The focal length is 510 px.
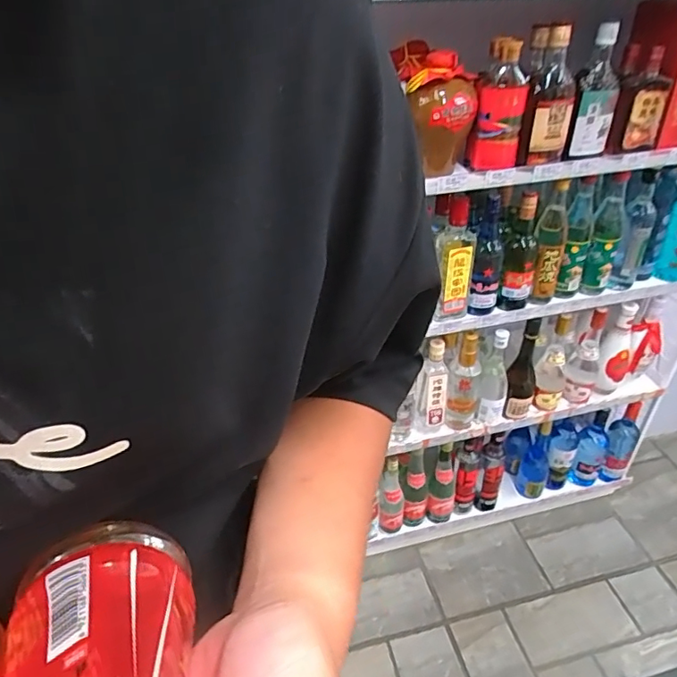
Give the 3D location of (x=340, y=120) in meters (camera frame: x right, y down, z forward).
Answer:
(0.001, -0.090, 0.212)

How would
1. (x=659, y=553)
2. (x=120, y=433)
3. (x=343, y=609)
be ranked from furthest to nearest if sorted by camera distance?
(x=659, y=553), (x=343, y=609), (x=120, y=433)

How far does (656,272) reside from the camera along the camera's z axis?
1169 mm

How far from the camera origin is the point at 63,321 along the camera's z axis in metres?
0.163

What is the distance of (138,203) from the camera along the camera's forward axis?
17.0 centimetres

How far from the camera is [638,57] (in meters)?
0.877

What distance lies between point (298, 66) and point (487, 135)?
29.50 inches

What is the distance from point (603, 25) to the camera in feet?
2.771

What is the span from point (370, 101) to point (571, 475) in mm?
1479

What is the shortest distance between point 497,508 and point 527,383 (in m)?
0.459

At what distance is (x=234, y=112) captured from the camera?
7.27 inches

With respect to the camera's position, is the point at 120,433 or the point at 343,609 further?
the point at 343,609

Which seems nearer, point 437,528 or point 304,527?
point 304,527

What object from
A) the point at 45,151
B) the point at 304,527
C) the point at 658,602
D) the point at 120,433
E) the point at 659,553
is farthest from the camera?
the point at 659,553

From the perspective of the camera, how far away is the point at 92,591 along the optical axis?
189 mm

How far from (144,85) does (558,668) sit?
1443mm

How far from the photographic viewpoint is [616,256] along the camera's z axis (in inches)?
43.99

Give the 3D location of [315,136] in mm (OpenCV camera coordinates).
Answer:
(-9, -82, 208)

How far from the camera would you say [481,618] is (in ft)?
4.184

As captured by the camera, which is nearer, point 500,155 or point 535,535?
point 500,155

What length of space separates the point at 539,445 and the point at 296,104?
140.4 cm

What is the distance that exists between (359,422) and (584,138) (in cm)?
81.8

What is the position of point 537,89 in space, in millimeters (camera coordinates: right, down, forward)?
(325, -407, 840)
